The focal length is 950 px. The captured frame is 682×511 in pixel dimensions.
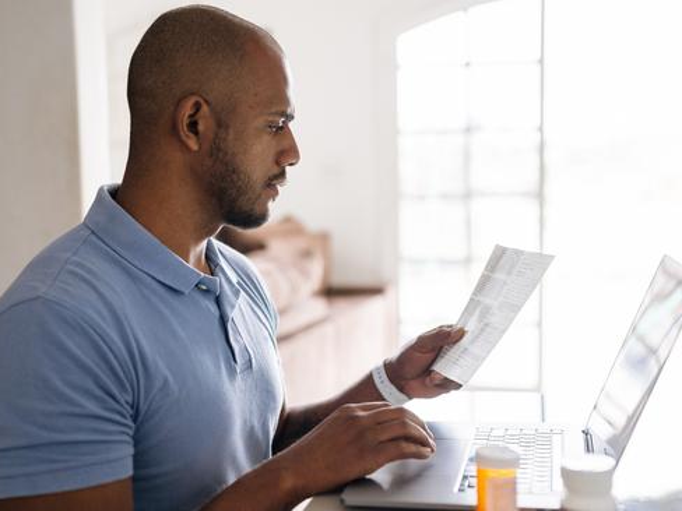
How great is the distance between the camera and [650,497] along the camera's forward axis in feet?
3.67

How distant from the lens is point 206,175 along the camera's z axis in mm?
1264

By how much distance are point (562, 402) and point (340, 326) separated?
91.9 inches

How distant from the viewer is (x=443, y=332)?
1.42 metres

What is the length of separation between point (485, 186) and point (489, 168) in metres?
0.10

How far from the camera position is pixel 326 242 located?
4.95m

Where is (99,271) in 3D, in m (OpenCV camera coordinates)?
(-0.29, 0.02, 1.14)

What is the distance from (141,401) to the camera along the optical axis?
1112 mm

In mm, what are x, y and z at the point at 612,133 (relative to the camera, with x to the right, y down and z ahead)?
(2690, -1210, 9458)

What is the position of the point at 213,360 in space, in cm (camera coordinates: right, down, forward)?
(-16, 13, 122)

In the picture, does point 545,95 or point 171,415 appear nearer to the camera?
point 171,415

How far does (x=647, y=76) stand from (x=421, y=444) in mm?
8704

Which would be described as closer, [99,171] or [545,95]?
[99,171]

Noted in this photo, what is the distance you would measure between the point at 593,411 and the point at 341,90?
3815mm

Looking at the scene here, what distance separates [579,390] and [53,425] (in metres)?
4.26

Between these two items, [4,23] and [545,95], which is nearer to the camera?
[4,23]

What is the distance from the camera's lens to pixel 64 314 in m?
1.04

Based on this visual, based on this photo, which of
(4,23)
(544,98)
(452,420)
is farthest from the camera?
(544,98)

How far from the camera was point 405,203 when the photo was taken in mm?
5086

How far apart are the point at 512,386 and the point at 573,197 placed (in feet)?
17.0

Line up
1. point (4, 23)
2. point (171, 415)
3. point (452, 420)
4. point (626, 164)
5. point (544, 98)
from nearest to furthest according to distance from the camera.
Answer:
1. point (171, 415)
2. point (452, 420)
3. point (4, 23)
4. point (544, 98)
5. point (626, 164)

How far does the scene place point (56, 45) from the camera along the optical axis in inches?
84.4

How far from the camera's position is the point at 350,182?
16.7 ft
